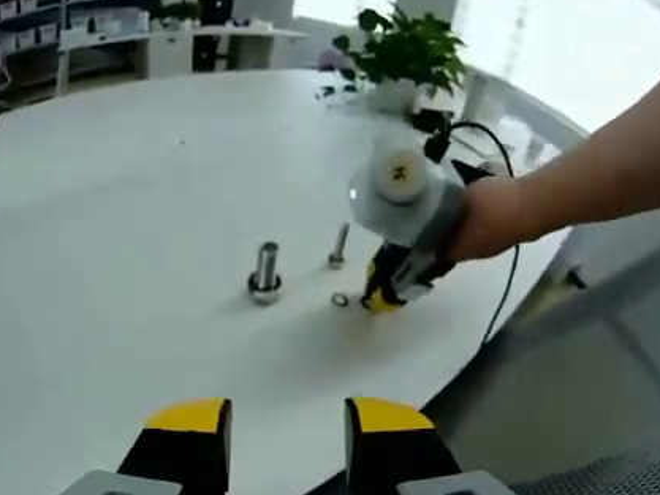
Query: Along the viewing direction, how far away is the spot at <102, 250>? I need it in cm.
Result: Approximately 34.0 cm.
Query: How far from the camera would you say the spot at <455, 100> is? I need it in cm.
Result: The depth is 112.2 cm.
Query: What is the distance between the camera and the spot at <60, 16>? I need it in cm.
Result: Maybe 260.4 cm.
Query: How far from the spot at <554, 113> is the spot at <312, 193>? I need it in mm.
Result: Around 2518 mm.
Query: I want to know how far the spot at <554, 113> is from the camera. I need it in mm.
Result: Close to 2020 mm.
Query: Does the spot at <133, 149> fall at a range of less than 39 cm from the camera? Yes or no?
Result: No
